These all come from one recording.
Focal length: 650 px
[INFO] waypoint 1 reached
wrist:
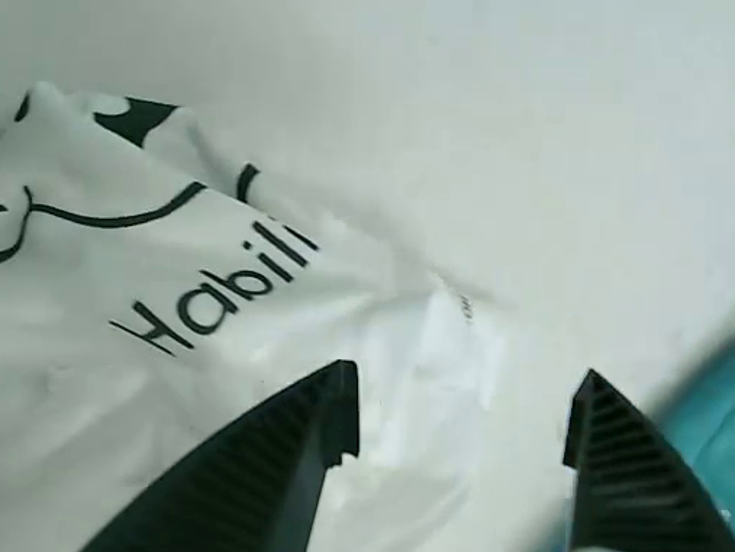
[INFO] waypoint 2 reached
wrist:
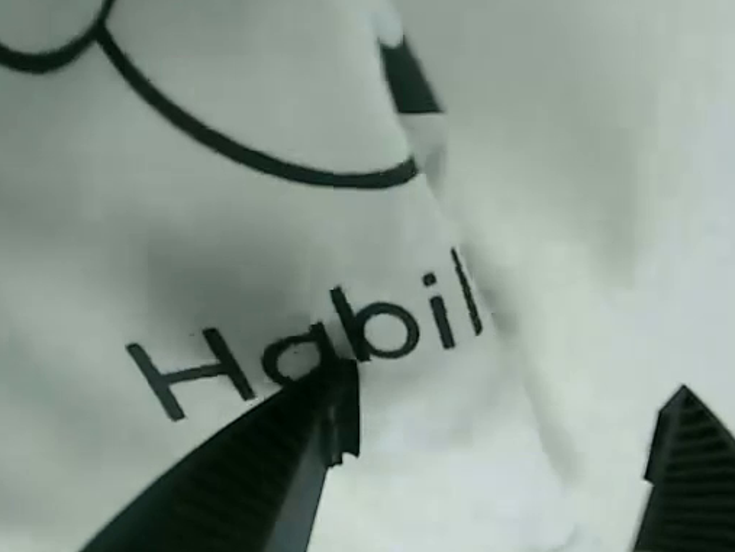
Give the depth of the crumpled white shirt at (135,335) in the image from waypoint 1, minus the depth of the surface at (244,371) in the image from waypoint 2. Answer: 74 millimetres
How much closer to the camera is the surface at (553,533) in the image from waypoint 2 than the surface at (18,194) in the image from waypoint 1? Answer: 44 millimetres
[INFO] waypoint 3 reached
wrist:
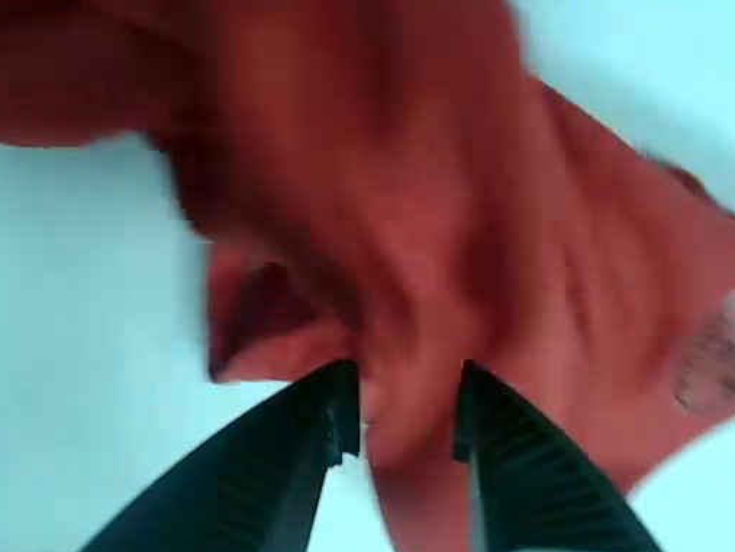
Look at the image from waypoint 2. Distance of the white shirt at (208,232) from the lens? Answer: roughly 122 millimetres
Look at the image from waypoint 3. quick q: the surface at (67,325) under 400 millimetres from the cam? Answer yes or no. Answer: yes
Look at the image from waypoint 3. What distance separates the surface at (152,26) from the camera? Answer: roughly 146 millimetres
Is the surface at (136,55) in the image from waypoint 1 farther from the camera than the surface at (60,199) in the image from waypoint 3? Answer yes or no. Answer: yes
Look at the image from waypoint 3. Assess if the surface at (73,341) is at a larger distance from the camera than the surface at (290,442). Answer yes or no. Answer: yes
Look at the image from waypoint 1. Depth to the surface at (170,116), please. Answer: roughly 205 millimetres
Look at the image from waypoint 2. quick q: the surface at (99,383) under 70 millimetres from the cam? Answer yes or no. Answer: no
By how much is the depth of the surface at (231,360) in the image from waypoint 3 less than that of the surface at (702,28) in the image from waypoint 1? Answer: 32 millimetres
